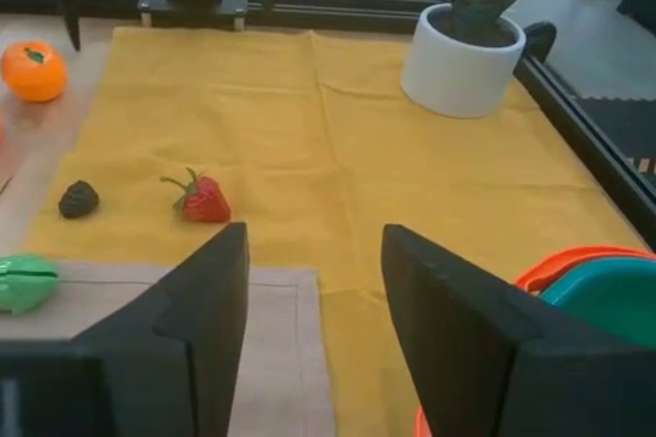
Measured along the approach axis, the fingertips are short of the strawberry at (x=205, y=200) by twenty centimetres.
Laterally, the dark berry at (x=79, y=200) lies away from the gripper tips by fourteen centimetres to the left.
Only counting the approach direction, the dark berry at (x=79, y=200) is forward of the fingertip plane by twenty centimetres.
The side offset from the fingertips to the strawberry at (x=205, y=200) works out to five centimetres to the left.
